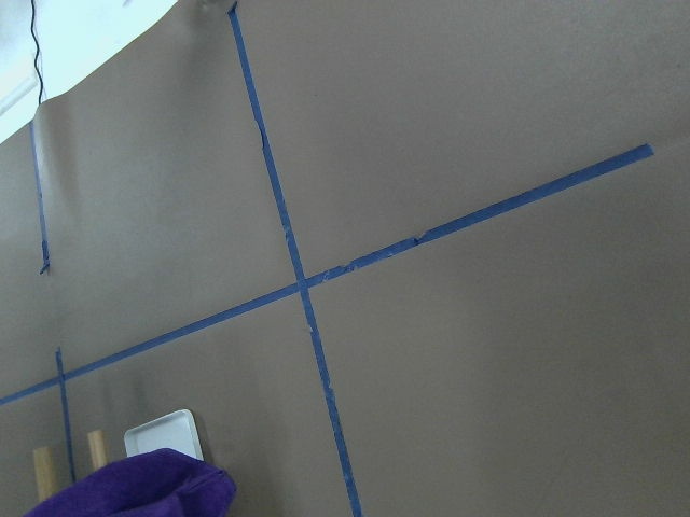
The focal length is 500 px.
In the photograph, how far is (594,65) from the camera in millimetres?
397

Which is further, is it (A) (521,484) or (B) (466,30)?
(B) (466,30)

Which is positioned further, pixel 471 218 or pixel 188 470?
pixel 188 470

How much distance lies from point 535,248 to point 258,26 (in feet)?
1.308

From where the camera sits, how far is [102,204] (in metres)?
0.669

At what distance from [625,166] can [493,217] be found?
0.343ft

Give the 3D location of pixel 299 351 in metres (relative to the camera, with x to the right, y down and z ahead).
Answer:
(-0.047, 0.095, 0.500)

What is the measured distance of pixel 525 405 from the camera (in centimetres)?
39.5

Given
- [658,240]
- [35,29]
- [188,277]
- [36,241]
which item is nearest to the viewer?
[658,240]

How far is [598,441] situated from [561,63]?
299mm

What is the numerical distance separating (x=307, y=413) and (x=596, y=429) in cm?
25.4

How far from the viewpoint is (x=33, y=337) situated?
713mm

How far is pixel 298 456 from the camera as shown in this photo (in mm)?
488

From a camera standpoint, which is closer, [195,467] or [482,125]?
[482,125]

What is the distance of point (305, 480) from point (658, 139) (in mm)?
423

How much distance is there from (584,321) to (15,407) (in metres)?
0.761

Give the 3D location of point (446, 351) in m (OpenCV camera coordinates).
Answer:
(0.087, 0.082, 0.429)

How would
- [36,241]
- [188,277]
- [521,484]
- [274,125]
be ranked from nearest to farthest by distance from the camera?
1. [521,484]
2. [274,125]
3. [188,277]
4. [36,241]

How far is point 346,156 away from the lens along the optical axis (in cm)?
49.7

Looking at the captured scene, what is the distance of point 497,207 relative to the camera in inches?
16.63

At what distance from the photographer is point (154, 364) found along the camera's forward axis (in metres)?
0.594

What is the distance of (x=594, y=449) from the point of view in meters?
0.370

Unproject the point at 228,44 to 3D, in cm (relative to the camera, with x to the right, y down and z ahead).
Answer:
(-14.0, -25.1, 58.9)
